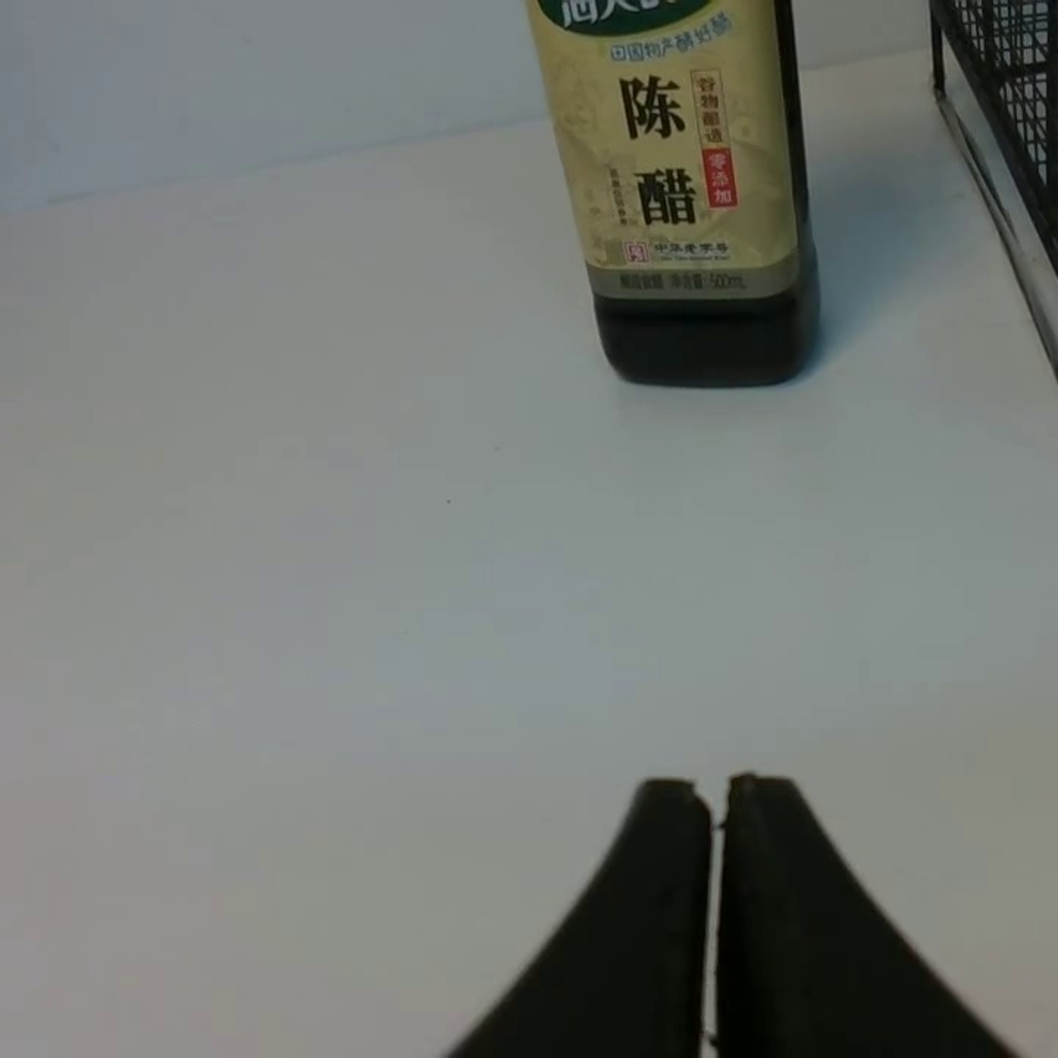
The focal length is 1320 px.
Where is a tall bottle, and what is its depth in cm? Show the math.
Pixel: (672, 71)
Opposite edges: (572, 199), (806, 177)
Apparent size = √((806 − 572)² + (199 − 177)²) = 235 px
Real size ≈ 6.0 cm
Depth = focal length × real size / apparent size = 1320 × 6.0 / 235 = 33.7 cm
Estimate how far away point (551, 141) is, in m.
0.510
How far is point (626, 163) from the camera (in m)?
0.331
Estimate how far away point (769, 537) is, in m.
0.335
